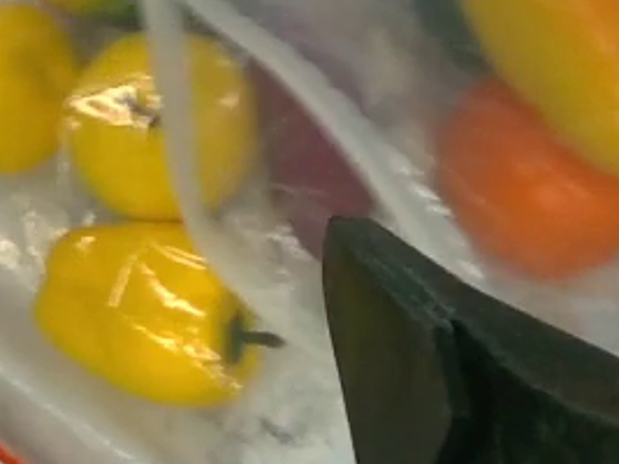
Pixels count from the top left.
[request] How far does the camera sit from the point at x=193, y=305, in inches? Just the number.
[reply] 13.5
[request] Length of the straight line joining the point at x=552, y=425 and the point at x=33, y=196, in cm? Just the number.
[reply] 35.8
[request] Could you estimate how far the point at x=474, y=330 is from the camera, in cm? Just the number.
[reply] 9.9
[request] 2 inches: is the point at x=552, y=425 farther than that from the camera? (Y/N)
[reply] Y
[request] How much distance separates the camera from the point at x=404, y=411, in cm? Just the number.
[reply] 11.4
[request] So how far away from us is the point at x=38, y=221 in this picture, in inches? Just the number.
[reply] 15.9
